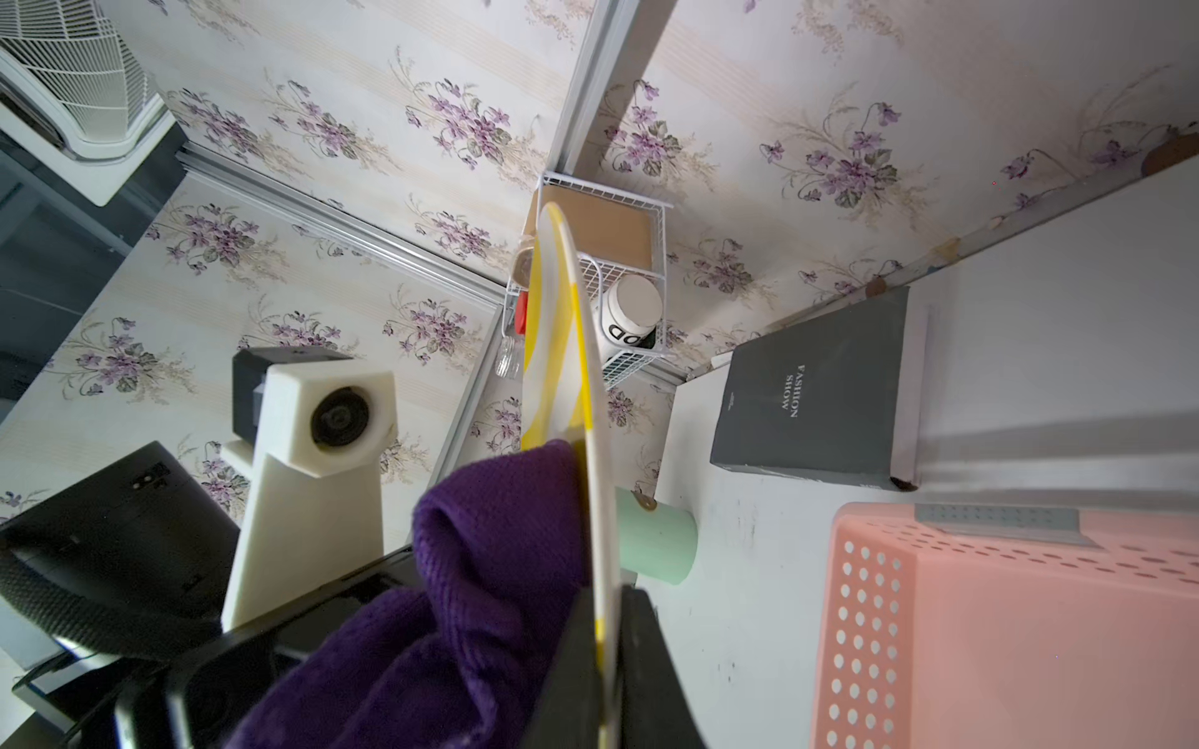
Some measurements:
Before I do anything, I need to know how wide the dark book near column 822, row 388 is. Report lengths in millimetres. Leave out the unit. 176
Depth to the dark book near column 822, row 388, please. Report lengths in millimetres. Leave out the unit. 455
